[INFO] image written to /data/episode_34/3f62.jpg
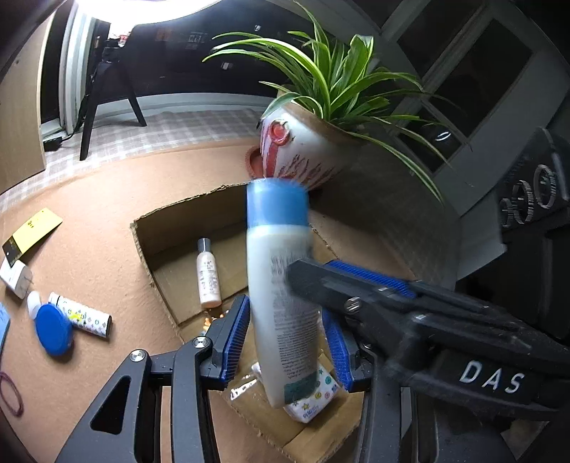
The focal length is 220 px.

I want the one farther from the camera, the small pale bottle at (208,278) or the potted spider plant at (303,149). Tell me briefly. The potted spider plant sits farther back.
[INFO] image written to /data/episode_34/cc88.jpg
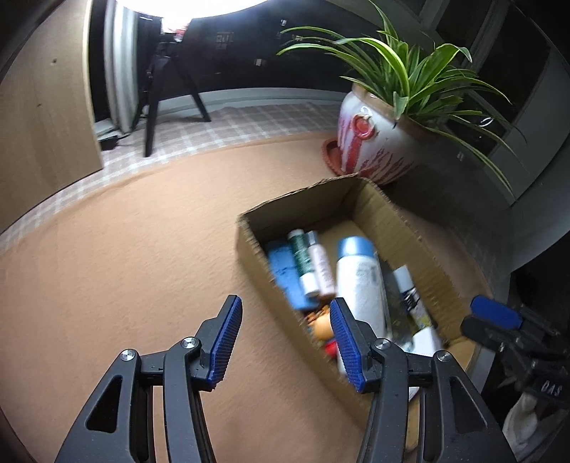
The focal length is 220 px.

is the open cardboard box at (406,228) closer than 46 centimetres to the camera Yes
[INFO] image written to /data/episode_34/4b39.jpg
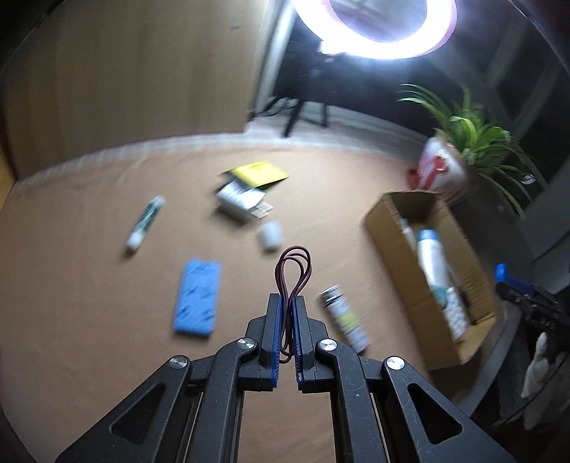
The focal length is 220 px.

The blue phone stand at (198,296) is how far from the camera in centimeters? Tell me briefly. Maybe 20.4 centimetres.
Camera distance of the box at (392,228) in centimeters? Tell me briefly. The camera is 27.0 centimetres from the box at (392,228).
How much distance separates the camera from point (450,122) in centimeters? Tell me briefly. 30.5 centimetres.
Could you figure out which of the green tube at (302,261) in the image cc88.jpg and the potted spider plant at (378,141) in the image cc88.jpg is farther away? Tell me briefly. My answer is the potted spider plant.
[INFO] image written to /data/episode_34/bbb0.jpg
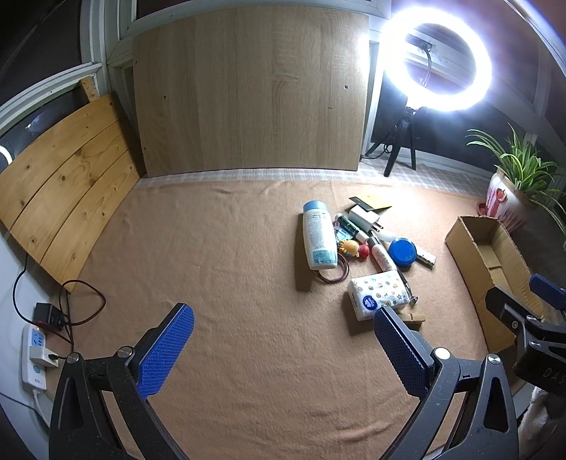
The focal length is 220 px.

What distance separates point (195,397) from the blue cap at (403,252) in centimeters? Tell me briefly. About 36.1 centimetres.
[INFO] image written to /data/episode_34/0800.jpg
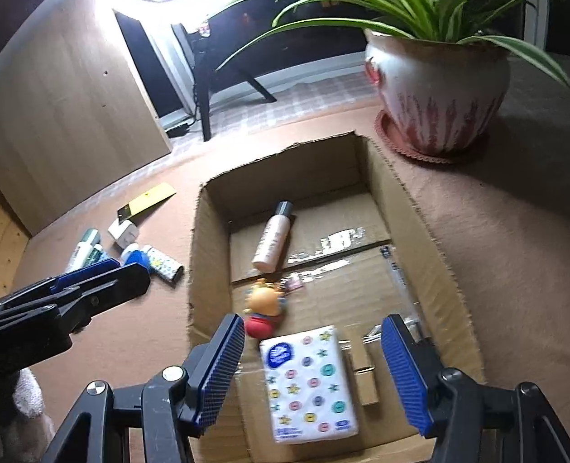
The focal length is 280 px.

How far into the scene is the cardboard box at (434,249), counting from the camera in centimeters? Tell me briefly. Around 16.2 centimetres.
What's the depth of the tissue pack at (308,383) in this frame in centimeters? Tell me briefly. Maybe 15.8 centimetres.
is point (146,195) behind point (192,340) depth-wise Yes
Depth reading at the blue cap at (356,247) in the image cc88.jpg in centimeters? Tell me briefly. That's 22.7 centimetres.
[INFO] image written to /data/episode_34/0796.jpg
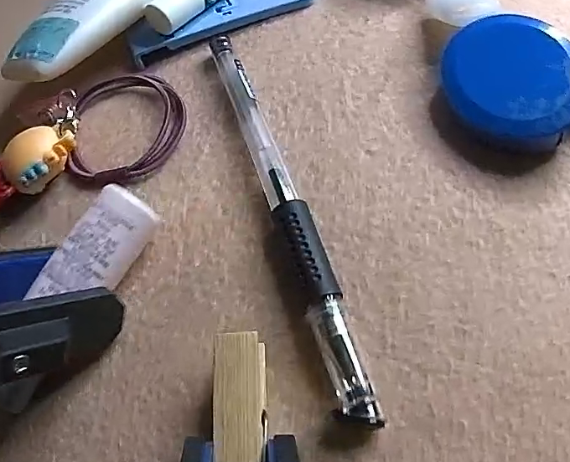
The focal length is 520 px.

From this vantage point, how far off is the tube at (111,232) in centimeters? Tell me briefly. That's 13.9 centimetres.
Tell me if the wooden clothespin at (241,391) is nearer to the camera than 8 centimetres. No
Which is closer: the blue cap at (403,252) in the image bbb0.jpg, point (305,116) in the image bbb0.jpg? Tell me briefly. That would be the blue cap at (403,252) in the image bbb0.jpg.
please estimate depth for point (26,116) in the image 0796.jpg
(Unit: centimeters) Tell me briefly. It's 20.0 centimetres away.
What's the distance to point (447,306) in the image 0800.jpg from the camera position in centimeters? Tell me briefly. I'd estimate 15.2 centimetres.
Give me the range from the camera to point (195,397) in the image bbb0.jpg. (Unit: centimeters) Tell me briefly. Roughly 19.2 centimetres from the viewpoint.
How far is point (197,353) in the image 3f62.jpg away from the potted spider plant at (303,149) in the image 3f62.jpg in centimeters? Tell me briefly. About 25.9 centimetres apart.
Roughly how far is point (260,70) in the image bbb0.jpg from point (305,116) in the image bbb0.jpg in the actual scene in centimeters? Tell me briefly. 14.8 centimetres or so.
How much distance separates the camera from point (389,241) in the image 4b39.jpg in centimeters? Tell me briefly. Approximately 27.8 centimetres.
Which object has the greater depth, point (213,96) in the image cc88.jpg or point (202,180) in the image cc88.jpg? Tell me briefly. Point (213,96) in the image cc88.jpg is more distant.
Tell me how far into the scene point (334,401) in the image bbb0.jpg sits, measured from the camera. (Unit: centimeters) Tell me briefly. Maybe 19.5 centimetres.
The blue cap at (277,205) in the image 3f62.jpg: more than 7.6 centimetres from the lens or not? Yes
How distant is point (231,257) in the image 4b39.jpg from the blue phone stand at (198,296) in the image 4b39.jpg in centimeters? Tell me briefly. About 6.1 centimetres apart.
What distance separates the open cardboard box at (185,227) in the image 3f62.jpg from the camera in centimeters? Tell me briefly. Depth: 21.6 centimetres.
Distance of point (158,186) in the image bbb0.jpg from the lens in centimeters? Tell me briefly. Maybe 46.0 centimetres.
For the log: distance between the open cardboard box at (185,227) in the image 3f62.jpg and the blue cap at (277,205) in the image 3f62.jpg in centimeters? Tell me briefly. Looks like 13.6 centimetres.
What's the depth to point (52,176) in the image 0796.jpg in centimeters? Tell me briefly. Depth: 16.8 centimetres.
